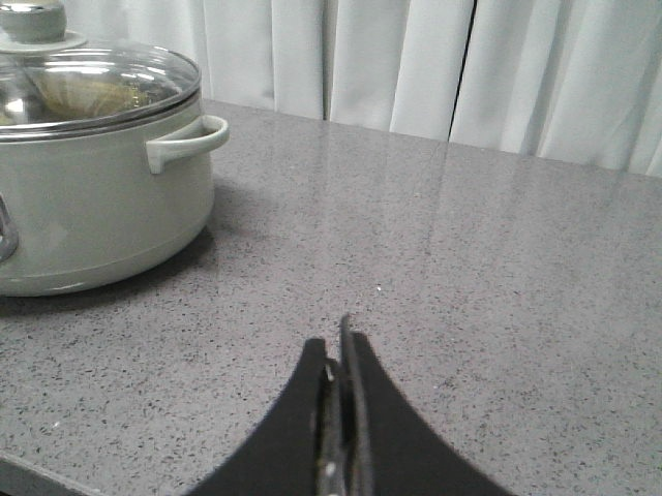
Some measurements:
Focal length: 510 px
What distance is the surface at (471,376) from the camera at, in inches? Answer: That's 13.8 in.
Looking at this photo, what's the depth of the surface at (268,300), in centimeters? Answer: Approximately 40.7 cm.
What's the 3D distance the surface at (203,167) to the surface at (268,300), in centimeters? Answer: Around 12.2 cm.
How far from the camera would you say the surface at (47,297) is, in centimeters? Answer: About 39.3 cm from the camera.
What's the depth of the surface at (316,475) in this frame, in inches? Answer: 2.6 in or so.
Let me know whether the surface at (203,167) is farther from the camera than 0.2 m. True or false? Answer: true
